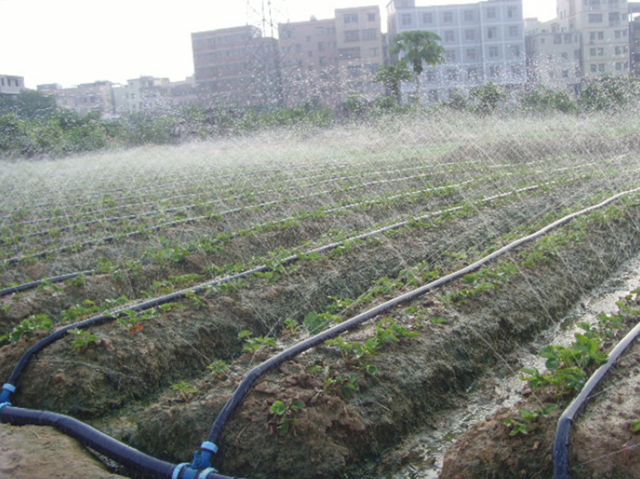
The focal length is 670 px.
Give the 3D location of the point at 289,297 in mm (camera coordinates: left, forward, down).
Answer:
(285, 6271, 535)

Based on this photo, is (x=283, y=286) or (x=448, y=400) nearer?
(x=448, y=400)

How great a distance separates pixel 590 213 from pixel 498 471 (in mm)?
6498

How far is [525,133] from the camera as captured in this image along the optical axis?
946 inches

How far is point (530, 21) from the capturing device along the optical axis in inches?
1929

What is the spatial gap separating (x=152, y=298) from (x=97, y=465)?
2330 mm

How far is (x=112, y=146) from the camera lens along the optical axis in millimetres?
34741

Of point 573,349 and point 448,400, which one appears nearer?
point 573,349

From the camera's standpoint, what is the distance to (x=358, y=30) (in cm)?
4444

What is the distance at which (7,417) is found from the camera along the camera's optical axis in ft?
14.8

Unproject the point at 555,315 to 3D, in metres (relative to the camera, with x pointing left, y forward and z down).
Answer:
(-2.07, 5.92, 0.67)

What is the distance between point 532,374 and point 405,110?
29.6 meters

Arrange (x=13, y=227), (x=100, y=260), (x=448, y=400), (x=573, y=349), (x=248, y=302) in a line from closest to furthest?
(x=573, y=349) < (x=448, y=400) < (x=248, y=302) < (x=100, y=260) < (x=13, y=227)

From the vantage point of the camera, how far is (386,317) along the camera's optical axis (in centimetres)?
501

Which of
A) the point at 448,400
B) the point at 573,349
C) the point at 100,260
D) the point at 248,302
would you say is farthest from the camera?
the point at 100,260

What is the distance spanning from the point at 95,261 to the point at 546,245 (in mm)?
5341

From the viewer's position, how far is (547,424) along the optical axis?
10.6 ft

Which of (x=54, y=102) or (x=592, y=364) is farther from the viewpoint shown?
(x=54, y=102)

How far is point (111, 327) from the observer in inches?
207

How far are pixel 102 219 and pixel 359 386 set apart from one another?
315 inches

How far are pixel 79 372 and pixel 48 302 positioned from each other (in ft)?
6.41

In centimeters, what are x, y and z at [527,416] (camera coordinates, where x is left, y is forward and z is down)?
(-100, 326, 85)

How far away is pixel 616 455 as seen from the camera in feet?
9.48
